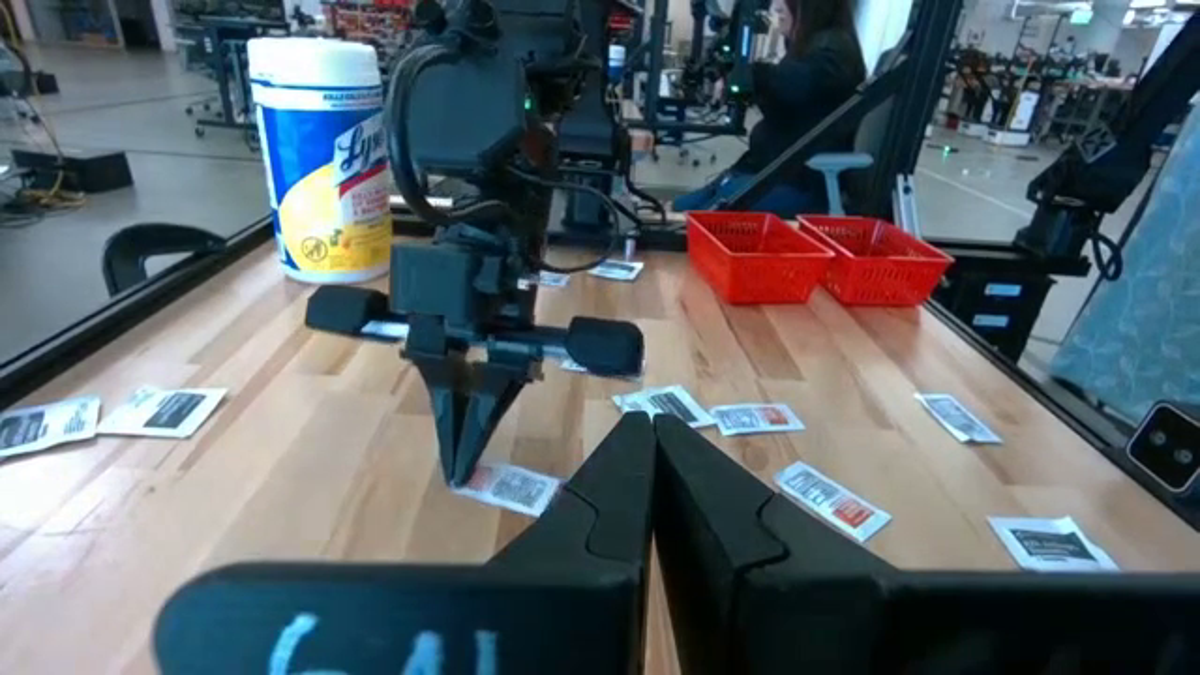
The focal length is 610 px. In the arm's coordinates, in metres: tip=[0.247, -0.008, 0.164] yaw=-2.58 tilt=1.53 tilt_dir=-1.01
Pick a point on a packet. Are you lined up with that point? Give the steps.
Packet: at (507, 490)
Spot straight below the gripper: below the picture
Gap right in the picture ≈ -0.058 m
Gap up in the picture ≈ 0.194 m
Picture right, in the arm's axes = (cos(yaw), sin(yaw)) = (cos(-2.58), sin(-2.58)) = (-0.846, -0.533)
Picture up, in the arm's axes = (-sin(yaw), cos(yaw)) = (0.533, -0.846)
Move = gap right × picture right + gap up × picture up = -0.058 × (-0.846, -0.533) + 0.194 × (0.533, -0.846) = (0.152, -0.133) m
New position = tip + move = (0.247, -0.008) + (0.152, -0.133) = (0.399, -0.141) m
Distance to move = √(0.152² + (-0.133)²) = 0.202 m
Lined up (within 0.02 m)? 0.202 ≥ 0.02, so no
